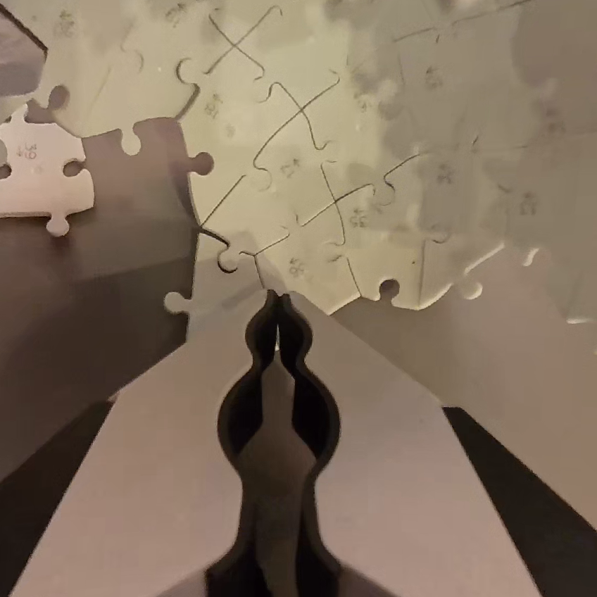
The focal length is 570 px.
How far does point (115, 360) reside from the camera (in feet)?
0.48

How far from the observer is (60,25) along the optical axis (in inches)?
4.00

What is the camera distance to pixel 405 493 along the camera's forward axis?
7.8 centimetres

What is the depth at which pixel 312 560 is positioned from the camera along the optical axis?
70mm

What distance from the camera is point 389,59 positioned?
0.412 ft

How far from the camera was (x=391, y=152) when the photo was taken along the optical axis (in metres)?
0.14

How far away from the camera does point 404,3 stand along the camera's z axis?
4.57 inches

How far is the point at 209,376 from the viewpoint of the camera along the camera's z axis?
101mm
